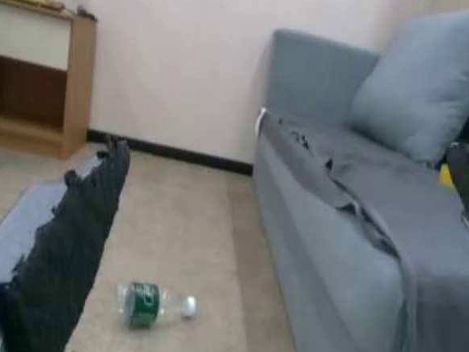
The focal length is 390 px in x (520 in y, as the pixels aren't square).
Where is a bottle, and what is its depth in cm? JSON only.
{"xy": [147, 305], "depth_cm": 79.4}
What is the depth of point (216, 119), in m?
1.948
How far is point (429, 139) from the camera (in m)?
1.212
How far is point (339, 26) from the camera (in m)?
1.946
